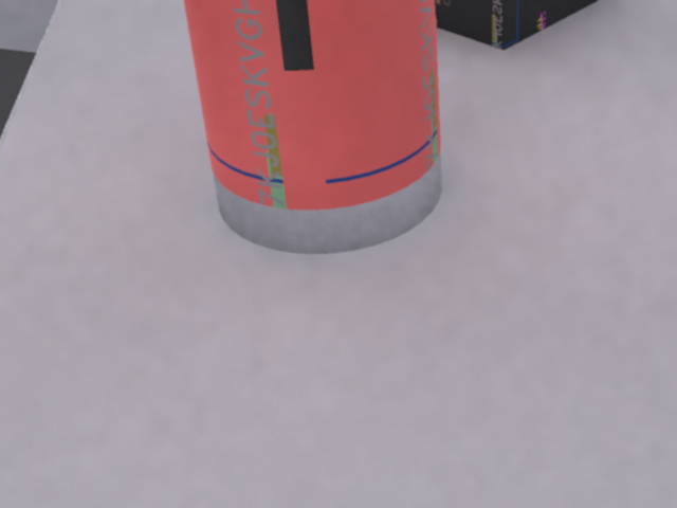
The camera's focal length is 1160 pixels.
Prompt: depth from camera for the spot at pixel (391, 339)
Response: About 297 mm

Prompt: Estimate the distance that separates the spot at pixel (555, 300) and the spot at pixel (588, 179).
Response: About 62 mm

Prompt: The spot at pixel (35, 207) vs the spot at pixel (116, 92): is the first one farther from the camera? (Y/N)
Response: N

